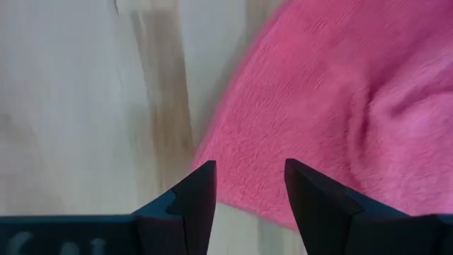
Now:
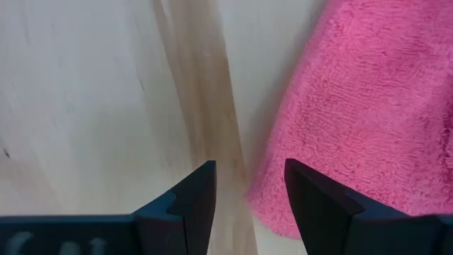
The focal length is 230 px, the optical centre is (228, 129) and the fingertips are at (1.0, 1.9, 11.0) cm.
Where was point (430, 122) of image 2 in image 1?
[335, 121]
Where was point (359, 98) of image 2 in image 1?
[280, 100]
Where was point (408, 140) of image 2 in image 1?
[319, 134]
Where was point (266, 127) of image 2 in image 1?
[211, 114]
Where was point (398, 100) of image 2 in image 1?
[310, 101]
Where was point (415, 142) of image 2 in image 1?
[324, 135]
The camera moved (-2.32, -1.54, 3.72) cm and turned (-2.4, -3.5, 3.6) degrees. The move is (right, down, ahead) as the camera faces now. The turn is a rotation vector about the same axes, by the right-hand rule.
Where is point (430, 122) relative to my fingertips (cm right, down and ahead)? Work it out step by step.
In image 1: (335, 121)
Lens distortion: small
Without the rotation = (335, 121) rotated by (2.4, 3.5, -3.6) degrees = (352, 104)
Parallax in x = 352 - 430 = -78 px
Pixels from centre = 352 - 228 = 124 px
Depth = (focal length * move right - pixels from centre * move ahead) / parallax = (230 * (-2.32) - 124 * 3.72) / (-78) = (-533.6 - 461.28) / (-78) = -994.88 / (-78) = 12.8 cm
Right of the camera ≈ 11.4 cm
Down from the camera ≈ -0.4 cm
From the fingertips = (right, down, depth) - fingertips = (11.4, -0.4, 12.8) - (1.0, 1.9, 11.0) = (10.4, -2.3, 1.8) cm
Between the fingers? no
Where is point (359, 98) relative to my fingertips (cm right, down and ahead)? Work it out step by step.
In image 1: (280, 100)
Lens distortion: small
Without the rotation = (280, 100) rotated by (2.4, 3.5, -3.6) degrees = (293, 86)
Parallax in x = 293 - 359 = -66 px
Pixels from centre = 293 - 228 = 65 px
Depth = (focal length * move right - pixels from centre * move ahead) / parallax = (230 * (-2.32) - 65 * 3.72) / (-66) = (-533.6 - 241.8) / (-66) = -775.4 / (-66) = 11.7 cm
Right of the camera = (x - centre x) * depth / focal length = (359 - 228) * 11.7 / 230 = 6.7 cm
Down from the camera = (y - centre y) * depth / focal length = (98 - 129) * 11.7 / 230 = -1.6 cm
From the fingertips = (right, down, depth) - fingertips = (6.7, -1.6, 11.7) - (1.0, 1.9, 11.0) = (5.7, -3.5, 0.7) cm
Between the fingers? no
